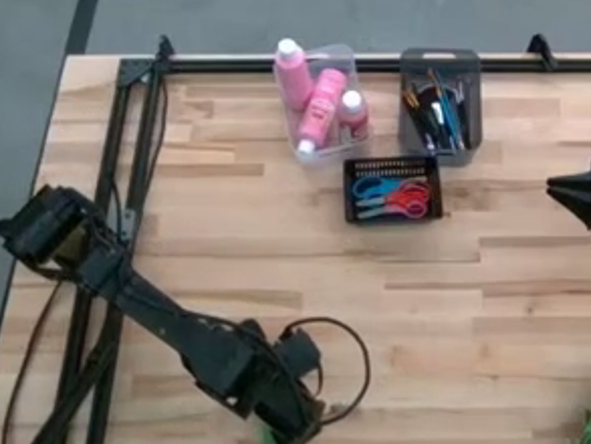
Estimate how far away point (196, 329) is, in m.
0.697
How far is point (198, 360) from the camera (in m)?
0.697
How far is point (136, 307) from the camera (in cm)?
66.1
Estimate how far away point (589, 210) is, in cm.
87.4
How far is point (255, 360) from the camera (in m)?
0.727
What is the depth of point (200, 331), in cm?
70.0
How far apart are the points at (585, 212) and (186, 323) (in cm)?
53.3
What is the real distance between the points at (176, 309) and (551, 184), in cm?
51.6
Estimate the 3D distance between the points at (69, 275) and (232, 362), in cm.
19.8
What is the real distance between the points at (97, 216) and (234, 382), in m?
0.235
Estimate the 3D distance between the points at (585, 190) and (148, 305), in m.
0.587
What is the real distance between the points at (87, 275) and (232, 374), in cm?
19.3
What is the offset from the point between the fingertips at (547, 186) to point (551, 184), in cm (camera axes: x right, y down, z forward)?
0.7, -0.3, 0.6
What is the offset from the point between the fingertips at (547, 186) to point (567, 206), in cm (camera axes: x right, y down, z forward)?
2.6, 2.7, -0.7
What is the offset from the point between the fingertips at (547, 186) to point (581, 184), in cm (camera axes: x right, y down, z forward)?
4.8, -0.3, 0.2
